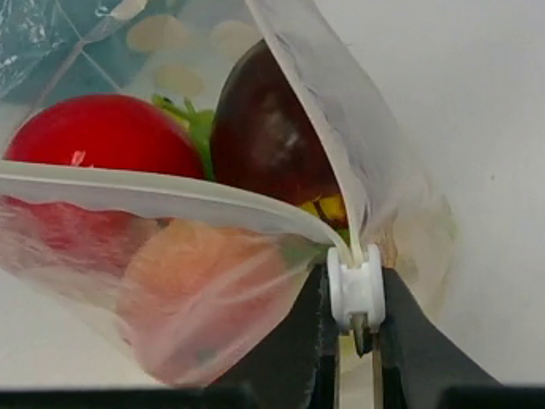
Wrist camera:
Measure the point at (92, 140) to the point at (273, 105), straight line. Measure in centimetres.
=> 6.7 cm
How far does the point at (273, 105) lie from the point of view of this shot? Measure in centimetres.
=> 21.5 cm
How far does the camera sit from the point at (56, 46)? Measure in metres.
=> 0.438 m
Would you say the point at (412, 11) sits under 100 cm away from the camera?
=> Yes
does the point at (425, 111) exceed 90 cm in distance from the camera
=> No
